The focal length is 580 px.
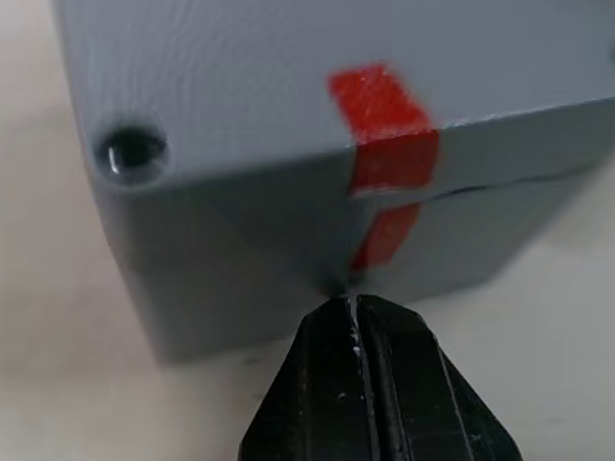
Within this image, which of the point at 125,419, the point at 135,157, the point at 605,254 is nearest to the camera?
the point at 135,157

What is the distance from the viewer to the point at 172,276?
7.5 centimetres

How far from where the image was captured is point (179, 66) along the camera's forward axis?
67mm

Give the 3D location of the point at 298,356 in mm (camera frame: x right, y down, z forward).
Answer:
(-1, 17, 80)

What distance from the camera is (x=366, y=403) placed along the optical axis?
0.07 metres

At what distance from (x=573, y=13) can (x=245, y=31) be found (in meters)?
0.05

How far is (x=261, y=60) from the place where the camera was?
68 mm

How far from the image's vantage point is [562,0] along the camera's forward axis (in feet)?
0.27

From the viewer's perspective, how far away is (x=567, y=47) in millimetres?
77

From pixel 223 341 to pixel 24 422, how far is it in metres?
0.04

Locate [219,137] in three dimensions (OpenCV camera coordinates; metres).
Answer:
(-0.009, -0.010, 0.062)

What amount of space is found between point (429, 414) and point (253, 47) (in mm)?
47

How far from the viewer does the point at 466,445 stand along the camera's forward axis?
0.06 meters

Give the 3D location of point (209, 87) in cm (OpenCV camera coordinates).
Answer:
(-1.1, -1.6, 6.6)

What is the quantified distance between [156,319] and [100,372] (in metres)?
0.02

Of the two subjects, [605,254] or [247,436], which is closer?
[247,436]

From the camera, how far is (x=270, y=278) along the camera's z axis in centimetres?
8.4

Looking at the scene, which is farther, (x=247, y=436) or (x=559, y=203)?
(x=559, y=203)

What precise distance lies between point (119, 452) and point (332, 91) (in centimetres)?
6.8

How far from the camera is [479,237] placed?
0.316 ft

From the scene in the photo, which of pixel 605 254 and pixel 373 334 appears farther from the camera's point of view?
pixel 605 254

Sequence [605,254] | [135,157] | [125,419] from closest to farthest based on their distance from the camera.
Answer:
1. [135,157]
2. [125,419]
3. [605,254]

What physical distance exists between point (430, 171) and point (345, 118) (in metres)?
0.01
